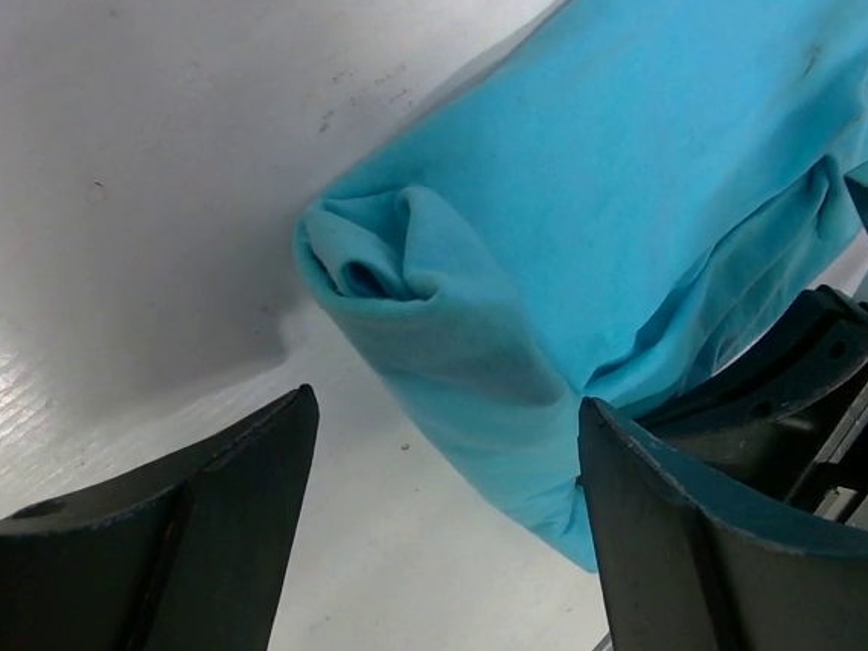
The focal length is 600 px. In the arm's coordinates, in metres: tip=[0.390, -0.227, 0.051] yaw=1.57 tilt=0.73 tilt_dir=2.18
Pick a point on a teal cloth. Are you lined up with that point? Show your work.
Teal cloth: at (599, 222)
Spot straight below the gripper: (414, 380)
Gap right in the image ≈ 0.086 m
Gap up in the image ≈ 0.023 m
Image right, in the arm's axes = (cos(yaw), sin(yaw)) = (cos(1.57), sin(1.57)) = (0.001, 1.000)
Image up, in the arm's axes = (-sin(yaw), cos(yaw)) = (-1.000, 0.001)
Move = gap right × image right + gap up × image up = 0.086 × (0.001, 1.000) + 0.023 × (-1.000, 0.001) = (-0.023, 0.086) m
Goal = tip + move = (0.390, -0.227) + (-0.023, 0.086) = (0.367, -0.141) m
Length of the move = √((-0.023)² + 0.086²) = 0.089 m
Lined up (within 0.02 m)? 0.089 ≥ 0.02, so no
